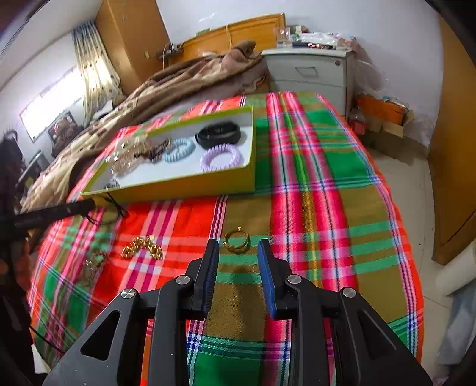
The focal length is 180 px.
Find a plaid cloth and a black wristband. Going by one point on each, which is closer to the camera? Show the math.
Plaid cloth: pixel (323, 205), depth ~ 15.1 cm
Black wristband: pixel (232, 134), depth ~ 23.6 cm
Comparison: 15.1 < 23.6
Closer to the camera: plaid cloth
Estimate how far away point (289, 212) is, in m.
0.157
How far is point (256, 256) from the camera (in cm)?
13.8
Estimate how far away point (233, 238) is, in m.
0.154
